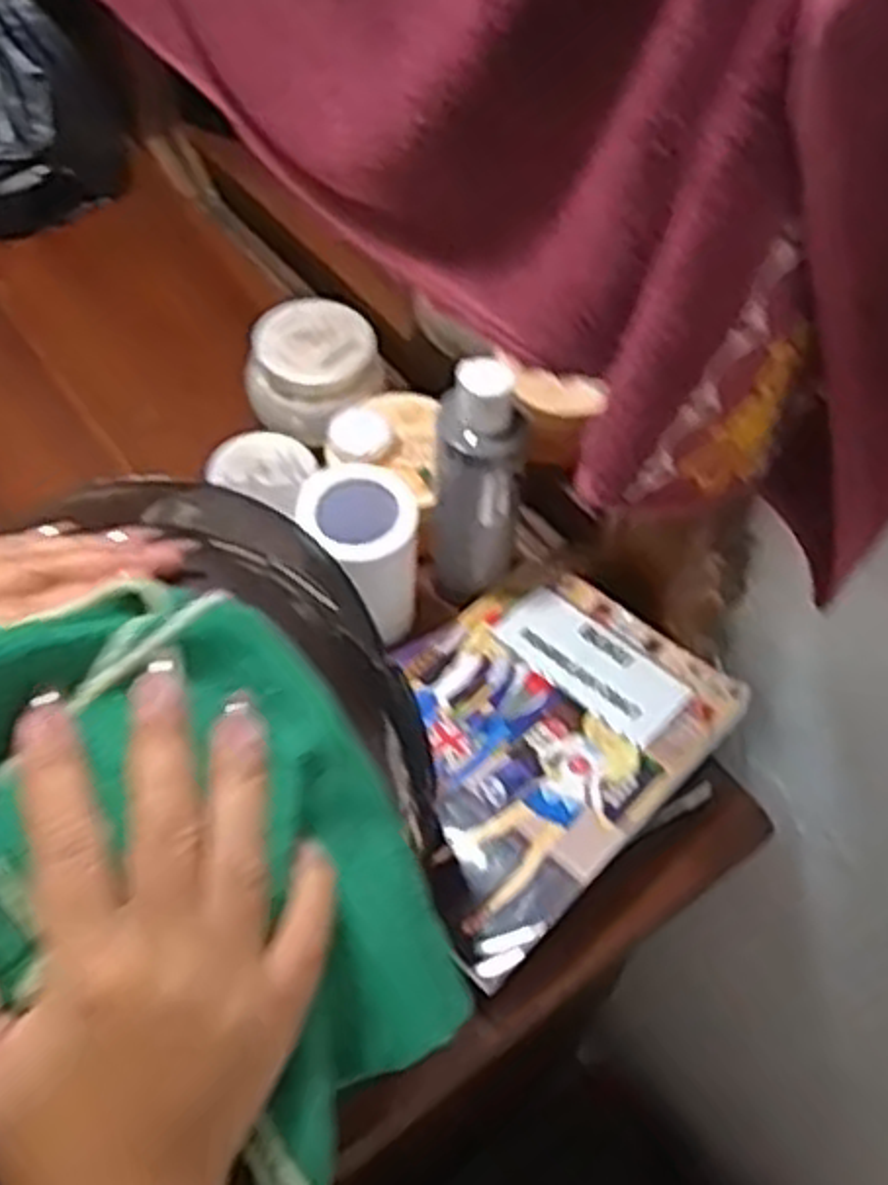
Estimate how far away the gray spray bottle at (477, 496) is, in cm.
62.5
